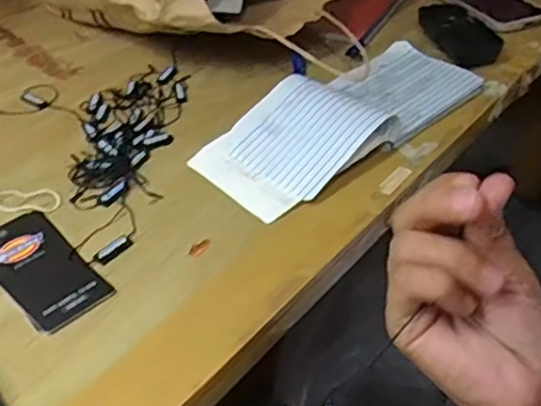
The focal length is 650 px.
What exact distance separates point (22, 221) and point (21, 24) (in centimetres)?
34.2

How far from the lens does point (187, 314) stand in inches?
15.72

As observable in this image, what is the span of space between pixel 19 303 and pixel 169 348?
103mm

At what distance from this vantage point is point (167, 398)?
35.6 cm

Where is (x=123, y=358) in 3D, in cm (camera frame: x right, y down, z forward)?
(-8.3, 8.8, 37.4)

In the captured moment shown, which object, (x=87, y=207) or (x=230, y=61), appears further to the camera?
(x=230, y=61)

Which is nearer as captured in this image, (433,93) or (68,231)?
(68,231)

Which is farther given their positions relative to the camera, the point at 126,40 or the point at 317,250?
the point at 126,40

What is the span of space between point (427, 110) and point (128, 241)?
11.20 inches

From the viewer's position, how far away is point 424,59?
64.1cm

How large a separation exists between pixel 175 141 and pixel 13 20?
12.22 inches

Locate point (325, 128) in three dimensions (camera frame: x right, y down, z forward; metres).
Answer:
(0.044, -0.060, 0.516)

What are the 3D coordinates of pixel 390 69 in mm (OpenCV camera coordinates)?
(117, -130, 626)

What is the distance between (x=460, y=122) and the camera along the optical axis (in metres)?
0.587

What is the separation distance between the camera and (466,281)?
0.248 metres

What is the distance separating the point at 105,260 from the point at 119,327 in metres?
0.063

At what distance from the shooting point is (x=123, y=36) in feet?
2.258

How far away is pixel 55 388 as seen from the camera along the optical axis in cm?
36.0

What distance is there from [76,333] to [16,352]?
0.034 meters

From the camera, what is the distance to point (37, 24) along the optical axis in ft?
2.344

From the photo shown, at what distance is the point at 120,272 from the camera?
0.429m

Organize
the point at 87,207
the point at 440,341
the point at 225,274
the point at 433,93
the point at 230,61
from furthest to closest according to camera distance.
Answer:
the point at 230,61
the point at 433,93
the point at 87,207
the point at 225,274
the point at 440,341

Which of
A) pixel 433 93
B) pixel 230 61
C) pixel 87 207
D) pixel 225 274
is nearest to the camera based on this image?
pixel 225 274
